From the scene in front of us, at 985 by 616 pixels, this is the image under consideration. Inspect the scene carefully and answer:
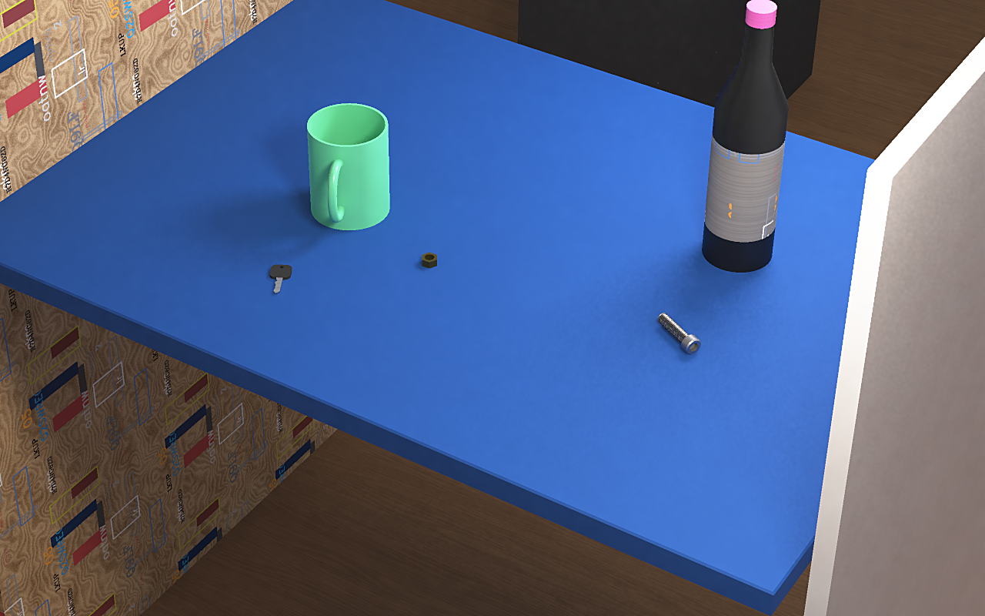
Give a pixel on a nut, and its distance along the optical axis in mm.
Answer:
(429, 260), 2256 mm

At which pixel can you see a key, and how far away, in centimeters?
(280, 275), 224.1 centimeters

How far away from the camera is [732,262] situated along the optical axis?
2.254 metres

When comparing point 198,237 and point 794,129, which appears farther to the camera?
point 794,129

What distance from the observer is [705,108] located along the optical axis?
2522 mm

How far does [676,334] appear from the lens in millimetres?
2156

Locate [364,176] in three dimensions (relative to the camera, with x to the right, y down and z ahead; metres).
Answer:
(-0.138, -0.141, 2.276)

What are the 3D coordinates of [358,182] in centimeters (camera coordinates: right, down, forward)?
(-14.4, -13.5, 227.8)

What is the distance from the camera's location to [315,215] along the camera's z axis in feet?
7.638

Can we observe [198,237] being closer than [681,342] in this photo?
No

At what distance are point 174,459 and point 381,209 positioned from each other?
68.3 centimetres

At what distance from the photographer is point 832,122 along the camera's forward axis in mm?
3933

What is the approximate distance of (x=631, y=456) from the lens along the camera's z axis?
6.630 ft

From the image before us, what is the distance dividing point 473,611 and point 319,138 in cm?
86.3

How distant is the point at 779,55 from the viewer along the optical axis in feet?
12.702

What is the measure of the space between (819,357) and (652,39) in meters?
1.420

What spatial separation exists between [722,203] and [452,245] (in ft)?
0.973

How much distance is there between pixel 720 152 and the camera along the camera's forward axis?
2186mm
